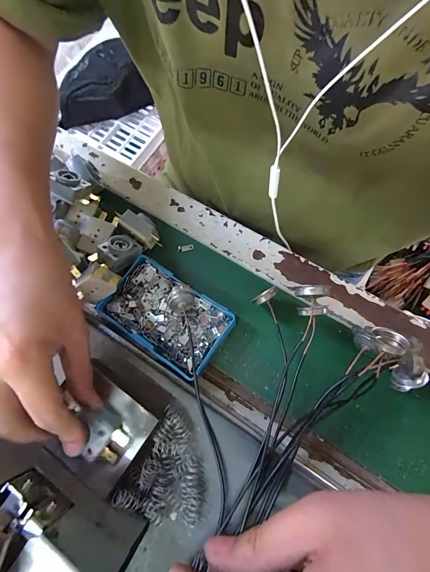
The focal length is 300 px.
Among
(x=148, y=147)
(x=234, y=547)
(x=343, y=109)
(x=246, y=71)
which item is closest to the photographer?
(x=234, y=547)

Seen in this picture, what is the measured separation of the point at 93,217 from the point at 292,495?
309 mm

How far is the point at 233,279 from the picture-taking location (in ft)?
1.008

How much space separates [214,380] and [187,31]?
27.6cm

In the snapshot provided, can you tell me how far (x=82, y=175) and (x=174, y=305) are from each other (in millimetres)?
175

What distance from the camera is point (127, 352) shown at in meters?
0.267

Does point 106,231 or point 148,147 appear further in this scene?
point 148,147

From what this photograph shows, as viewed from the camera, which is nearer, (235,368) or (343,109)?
(343,109)

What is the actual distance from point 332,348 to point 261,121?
215 mm

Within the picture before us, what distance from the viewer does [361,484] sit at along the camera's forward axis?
24.8 cm

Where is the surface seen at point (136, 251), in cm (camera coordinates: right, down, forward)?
(-8.0, -3.5, 30.5)

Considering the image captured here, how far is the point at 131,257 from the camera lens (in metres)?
0.302

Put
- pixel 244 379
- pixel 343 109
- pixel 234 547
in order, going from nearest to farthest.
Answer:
pixel 234 547
pixel 343 109
pixel 244 379

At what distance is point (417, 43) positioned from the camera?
0.485 feet

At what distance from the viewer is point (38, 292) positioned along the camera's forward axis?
0.180m

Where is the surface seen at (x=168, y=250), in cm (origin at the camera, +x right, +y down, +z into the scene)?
(-5.1, -3.9, 32.1)

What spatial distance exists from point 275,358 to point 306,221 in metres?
0.152

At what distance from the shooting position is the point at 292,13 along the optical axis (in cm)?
16.9

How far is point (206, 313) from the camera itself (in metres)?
0.286

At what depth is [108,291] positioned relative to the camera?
0.275 meters

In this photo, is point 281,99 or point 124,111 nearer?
point 281,99

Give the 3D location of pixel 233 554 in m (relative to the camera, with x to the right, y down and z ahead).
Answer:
(0.009, 0.132, 0.145)
